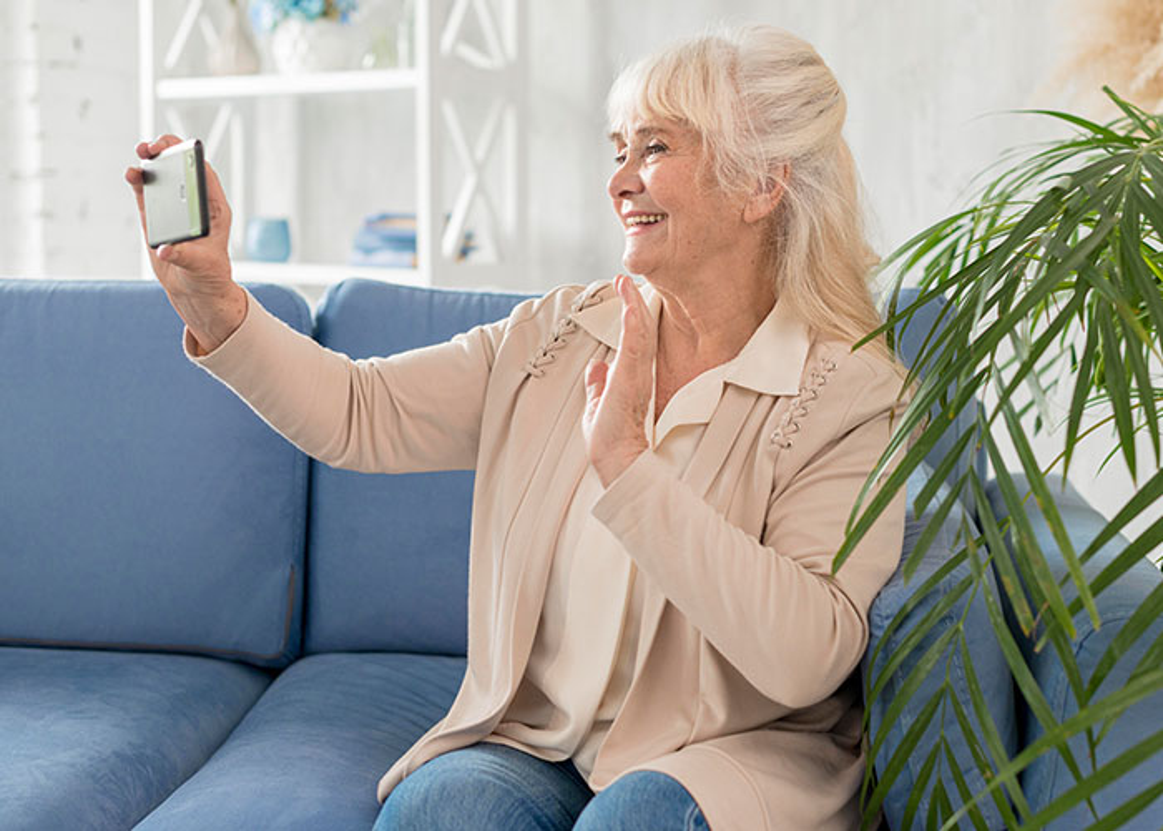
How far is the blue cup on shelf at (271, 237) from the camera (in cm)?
326.0
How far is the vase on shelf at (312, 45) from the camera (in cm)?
303.1
